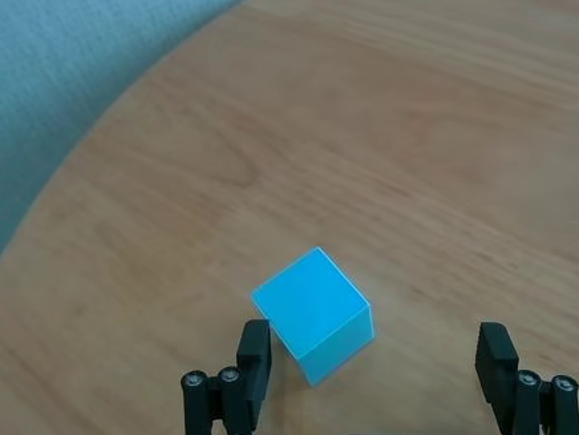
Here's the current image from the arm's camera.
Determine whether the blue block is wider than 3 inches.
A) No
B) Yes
A
